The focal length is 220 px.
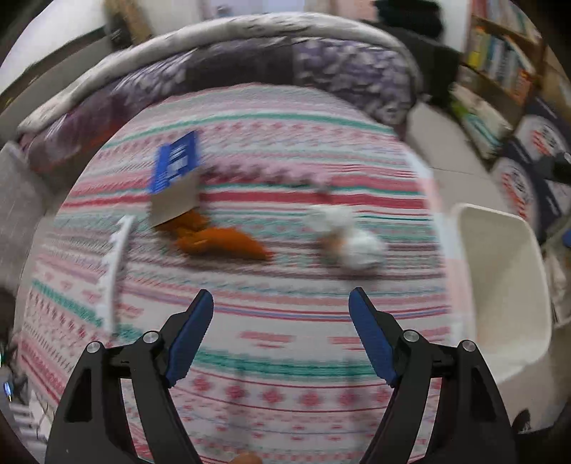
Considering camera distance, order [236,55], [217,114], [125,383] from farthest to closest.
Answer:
[236,55], [217,114], [125,383]

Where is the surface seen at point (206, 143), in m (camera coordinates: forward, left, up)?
(0.274, 0.104, 0.129)

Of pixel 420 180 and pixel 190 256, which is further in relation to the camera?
pixel 420 180

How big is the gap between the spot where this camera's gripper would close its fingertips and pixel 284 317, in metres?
0.042

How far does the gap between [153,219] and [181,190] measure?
0.042m

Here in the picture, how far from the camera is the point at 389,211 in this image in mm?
204

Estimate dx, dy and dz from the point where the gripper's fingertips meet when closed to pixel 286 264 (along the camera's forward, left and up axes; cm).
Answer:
(5.4, -0.4, 1.1)

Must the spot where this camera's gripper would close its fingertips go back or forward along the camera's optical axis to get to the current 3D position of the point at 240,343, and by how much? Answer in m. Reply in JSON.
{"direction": "forward", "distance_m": 0.023}

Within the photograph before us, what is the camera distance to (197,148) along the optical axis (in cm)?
19.7

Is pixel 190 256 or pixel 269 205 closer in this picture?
pixel 190 256

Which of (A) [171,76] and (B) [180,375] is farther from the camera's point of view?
(A) [171,76]

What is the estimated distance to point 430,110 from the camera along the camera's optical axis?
81.9 cm

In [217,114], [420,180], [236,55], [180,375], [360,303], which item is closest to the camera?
[180,375]

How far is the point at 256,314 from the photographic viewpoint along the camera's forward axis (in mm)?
164

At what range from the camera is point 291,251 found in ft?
0.625

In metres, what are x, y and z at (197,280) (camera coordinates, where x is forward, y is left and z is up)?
(0.182, 0.074, -0.038)

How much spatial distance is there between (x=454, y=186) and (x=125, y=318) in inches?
33.99

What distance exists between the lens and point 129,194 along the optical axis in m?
0.245

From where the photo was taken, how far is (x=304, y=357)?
5.72 inches

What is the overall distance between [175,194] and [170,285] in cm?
8.3

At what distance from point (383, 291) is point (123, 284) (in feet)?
0.818

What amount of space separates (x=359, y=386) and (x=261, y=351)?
80 mm

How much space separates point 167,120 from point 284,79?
0.256 metres

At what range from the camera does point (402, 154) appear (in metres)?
0.250

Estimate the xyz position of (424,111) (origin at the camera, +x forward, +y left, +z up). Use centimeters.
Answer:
(81.0, -73.3, 63.9)

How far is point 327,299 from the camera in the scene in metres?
0.167

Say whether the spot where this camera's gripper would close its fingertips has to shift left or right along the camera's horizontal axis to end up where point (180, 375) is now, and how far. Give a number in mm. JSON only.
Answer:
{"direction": "left", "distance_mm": 37}
